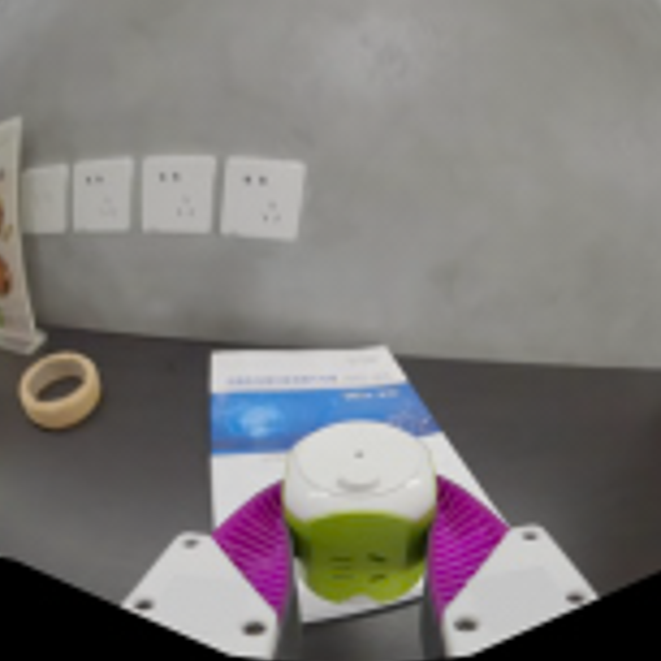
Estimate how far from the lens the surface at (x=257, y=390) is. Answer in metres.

0.378m

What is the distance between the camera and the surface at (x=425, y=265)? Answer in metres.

0.453m

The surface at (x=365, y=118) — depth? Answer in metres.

0.368m

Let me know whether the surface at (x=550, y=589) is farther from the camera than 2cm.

yes

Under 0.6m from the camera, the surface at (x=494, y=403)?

yes

